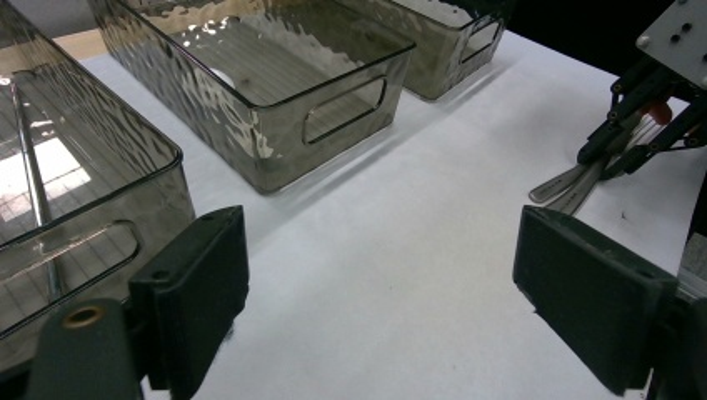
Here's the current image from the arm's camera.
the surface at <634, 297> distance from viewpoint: 6.4 cm
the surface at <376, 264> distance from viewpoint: 23.5 cm
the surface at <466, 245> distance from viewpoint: 25.5 cm
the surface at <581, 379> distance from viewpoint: 20.2 cm
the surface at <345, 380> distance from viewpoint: 18.7 cm
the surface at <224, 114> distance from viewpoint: 23.4 cm
